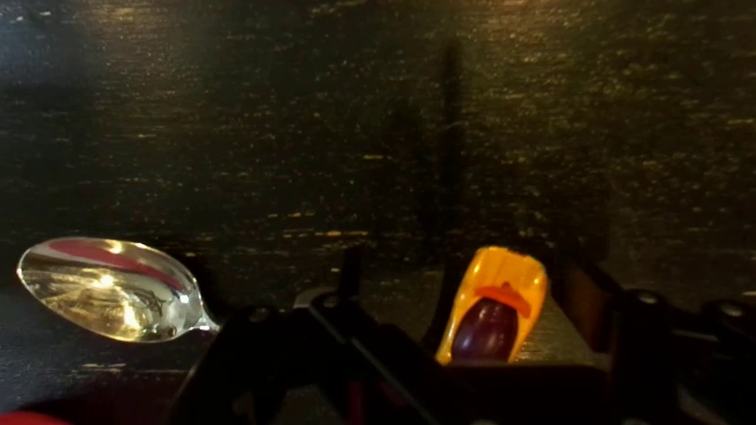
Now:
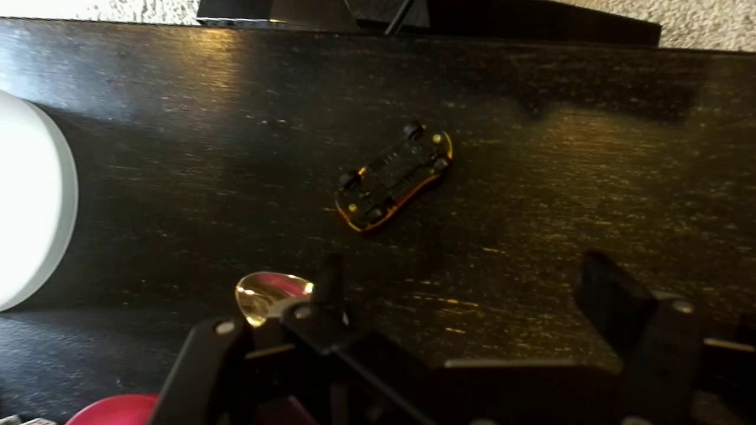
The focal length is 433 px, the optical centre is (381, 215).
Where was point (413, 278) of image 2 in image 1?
[278, 212]
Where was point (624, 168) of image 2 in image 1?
[533, 15]
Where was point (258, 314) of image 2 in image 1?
[63, 299]
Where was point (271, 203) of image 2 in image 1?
[60, 140]
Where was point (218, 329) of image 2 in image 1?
on the gripper
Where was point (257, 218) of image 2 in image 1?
[46, 165]
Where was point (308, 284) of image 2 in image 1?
[126, 246]
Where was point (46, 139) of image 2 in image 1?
out of view
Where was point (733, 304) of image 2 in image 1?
[677, 178]
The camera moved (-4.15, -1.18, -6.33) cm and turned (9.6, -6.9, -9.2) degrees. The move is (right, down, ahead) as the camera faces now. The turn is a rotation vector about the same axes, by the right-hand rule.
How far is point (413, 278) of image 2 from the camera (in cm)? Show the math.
In image 1: (278, 212)
Lens distortion: small
Without the rotation = (278, 212) rotated by (-9.6, 6.9, 9.2) degrees = (327, 272)
Disparity in x = 327 - 413 = -86 px
Pixels from centre = 327 - 381 = -54 px
Depth = (focal length * move right - pixels from centre * move ahead) / disparity = (433 * (-4.15) - (-54) * (-6.33)) / (-86) = (-1796.95 - 341.82) / (-86) = -2138.77 / (-86) = 24.9 cm
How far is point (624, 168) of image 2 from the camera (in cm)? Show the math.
In image 1: (533, 15)
Lens distortion: small
Without the rotation = (533, 15) rotated by (-9.6, 6.9, 9.2) degrees = (608, 119)
Disparity in y = 119 - 168 = -49 px
Pixels from centre = 119 - 215 = -96 px
Depth = (focal length * move down - pixels from centre * move ahead) / disparity = (433 * (-1.18) - (-96) * (-6.33)) / (-49) = (-510.94 - 607.68) / (-49) = -1118.62 / (-49) = 22.8 cm
